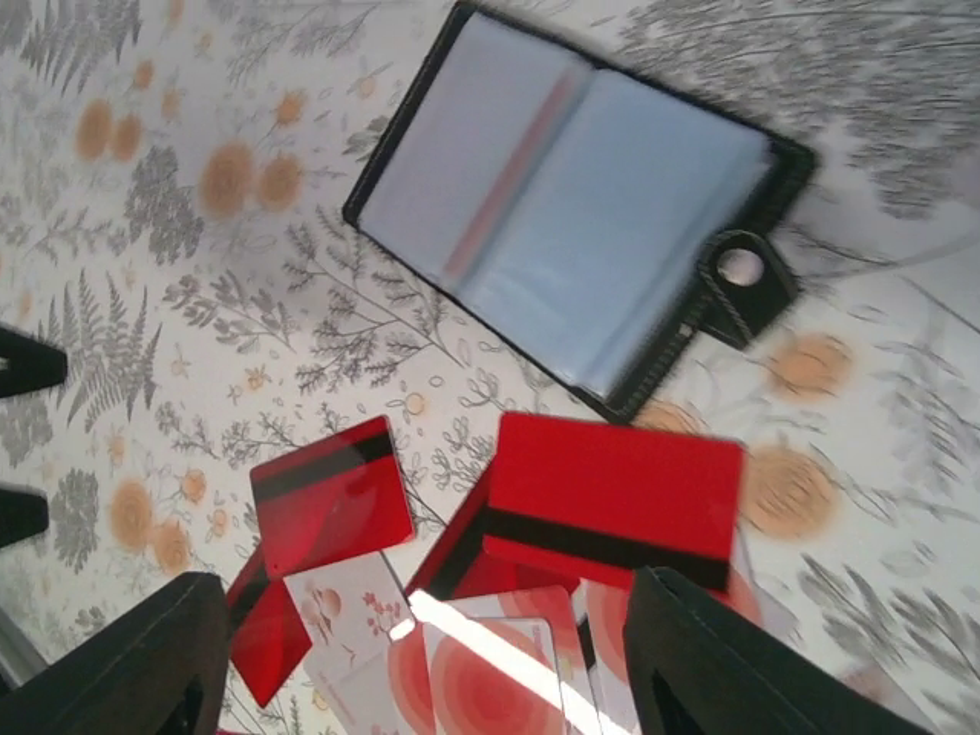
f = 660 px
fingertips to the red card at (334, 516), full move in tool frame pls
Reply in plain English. Go 0.044 m left, 0.109 m down and 0.161 m forward.
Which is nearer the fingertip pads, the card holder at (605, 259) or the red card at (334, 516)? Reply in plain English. The card holder is nearer.
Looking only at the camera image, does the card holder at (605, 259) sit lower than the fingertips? No.
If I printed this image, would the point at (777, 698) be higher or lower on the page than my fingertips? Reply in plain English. In the image, the point at (777, 698) appears lower than the fingertips.
